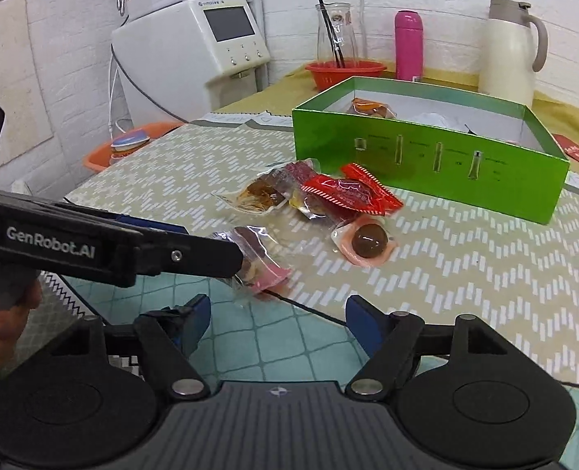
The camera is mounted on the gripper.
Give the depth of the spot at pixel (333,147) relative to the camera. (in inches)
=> 11.5 in
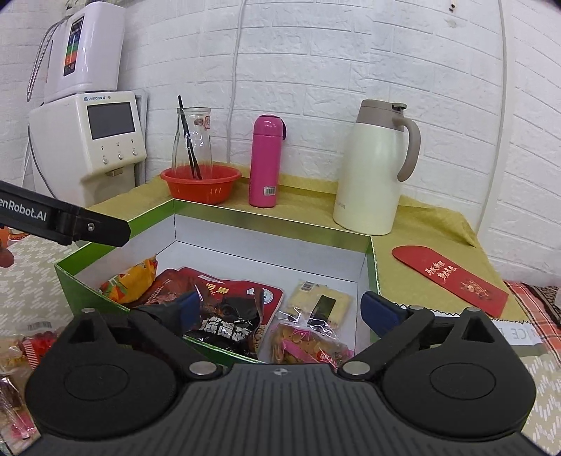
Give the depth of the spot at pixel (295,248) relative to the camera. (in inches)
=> 13.0 in
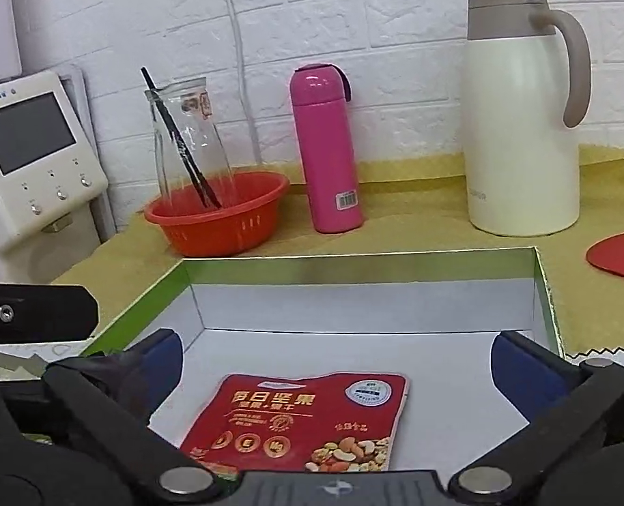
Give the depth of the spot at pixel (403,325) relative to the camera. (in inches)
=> 14.8 in
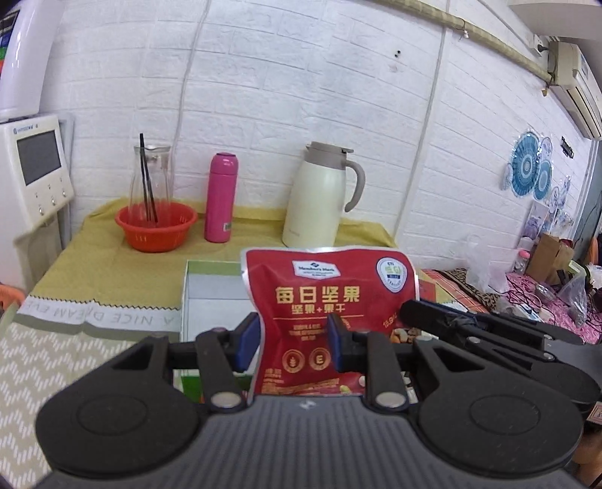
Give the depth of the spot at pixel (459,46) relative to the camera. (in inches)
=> 25.1 in
